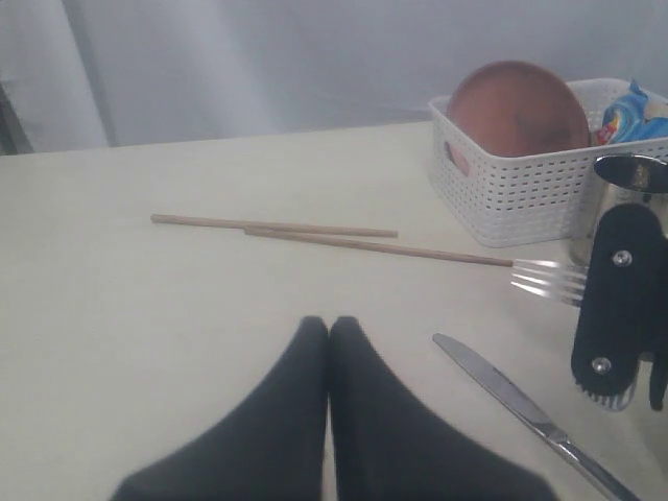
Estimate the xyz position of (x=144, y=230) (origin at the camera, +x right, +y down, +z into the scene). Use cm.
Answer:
(-18.2, 0.3, 50.0)

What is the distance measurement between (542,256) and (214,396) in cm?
29.1

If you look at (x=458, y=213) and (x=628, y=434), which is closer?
(x=628, y=434)

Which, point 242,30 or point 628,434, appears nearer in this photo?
point 628,434

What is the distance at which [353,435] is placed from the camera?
0.069m

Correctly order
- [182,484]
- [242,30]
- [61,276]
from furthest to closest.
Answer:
[242,30] > [61,276] > [182,484]

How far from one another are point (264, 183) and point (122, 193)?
154mm

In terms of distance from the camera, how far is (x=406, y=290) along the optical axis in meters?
0.410

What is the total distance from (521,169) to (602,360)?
0.230m

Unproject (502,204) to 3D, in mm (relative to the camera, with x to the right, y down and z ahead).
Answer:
(144, -20, 435)

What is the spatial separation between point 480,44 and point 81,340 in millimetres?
620

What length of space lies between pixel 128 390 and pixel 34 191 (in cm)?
34.3

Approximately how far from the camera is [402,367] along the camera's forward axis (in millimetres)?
343

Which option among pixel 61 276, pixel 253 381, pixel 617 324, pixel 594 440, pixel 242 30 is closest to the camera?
pixel 617 324

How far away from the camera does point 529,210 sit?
0.444 m

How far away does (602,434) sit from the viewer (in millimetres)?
296

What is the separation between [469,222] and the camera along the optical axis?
47.9 centimetres

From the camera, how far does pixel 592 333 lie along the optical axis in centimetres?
21.2

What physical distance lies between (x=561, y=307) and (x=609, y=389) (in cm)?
18.7

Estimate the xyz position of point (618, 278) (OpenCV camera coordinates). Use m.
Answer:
(0.114, 0.020, 0.206)

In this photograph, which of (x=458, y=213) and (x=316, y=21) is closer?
(x=458, y=213)

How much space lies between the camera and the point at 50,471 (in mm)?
290

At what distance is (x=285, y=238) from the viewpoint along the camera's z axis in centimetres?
47.9
